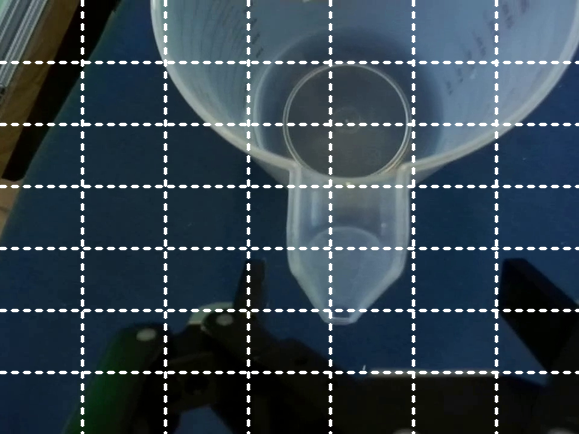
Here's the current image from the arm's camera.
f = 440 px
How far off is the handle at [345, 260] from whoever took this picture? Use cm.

13.4

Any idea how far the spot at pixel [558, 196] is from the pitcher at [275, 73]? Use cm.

16.9

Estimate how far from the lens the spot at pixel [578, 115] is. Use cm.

24.3

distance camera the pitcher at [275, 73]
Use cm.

24.2

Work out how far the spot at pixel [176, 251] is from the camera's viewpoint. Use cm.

24.4

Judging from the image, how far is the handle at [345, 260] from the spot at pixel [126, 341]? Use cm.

6.4

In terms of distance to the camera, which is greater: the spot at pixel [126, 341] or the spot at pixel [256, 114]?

spot at pixel [256, 114]

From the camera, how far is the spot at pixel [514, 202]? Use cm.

24.0

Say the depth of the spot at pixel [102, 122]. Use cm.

25.4

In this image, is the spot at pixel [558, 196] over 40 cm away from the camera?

no

